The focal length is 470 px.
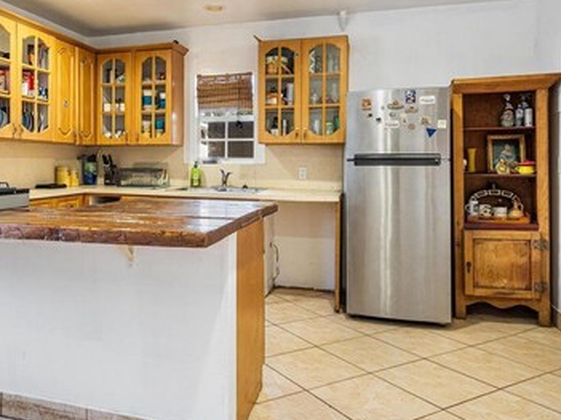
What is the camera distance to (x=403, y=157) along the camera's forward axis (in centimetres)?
367

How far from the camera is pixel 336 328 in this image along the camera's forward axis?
3608mm

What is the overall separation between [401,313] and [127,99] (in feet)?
9.94

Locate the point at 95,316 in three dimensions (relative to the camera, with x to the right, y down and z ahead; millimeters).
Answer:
(-778, 446, 1925)

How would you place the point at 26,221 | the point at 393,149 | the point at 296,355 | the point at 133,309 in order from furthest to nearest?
the point at 393,149 > the point at 296,355 > the point at 133,309 > the point at 26,221

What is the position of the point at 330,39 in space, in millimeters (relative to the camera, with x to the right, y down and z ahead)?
(415, -1499, 4137)

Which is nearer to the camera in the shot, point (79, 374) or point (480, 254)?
point (79, 374)

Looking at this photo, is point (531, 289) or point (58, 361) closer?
point (58, 361)

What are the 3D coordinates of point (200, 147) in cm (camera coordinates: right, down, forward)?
(-82, -63, 469)

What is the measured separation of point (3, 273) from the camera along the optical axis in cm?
198

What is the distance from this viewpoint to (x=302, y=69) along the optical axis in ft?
13.7

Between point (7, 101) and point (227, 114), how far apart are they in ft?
6.71

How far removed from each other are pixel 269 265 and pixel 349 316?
34.7 inches

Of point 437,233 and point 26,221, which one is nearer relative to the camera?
point 26,221

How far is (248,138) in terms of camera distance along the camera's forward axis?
4.62m

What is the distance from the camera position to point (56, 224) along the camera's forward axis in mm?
1524

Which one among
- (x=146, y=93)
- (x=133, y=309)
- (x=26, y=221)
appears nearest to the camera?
(x=26, y=221)

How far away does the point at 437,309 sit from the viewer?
3722 mm

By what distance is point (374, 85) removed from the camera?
437 cm

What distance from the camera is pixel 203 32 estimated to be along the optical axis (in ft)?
14.9

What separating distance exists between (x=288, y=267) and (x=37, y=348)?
2.85 metres

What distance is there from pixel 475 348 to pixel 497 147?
170 centimetres

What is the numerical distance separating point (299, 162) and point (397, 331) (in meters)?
1.71
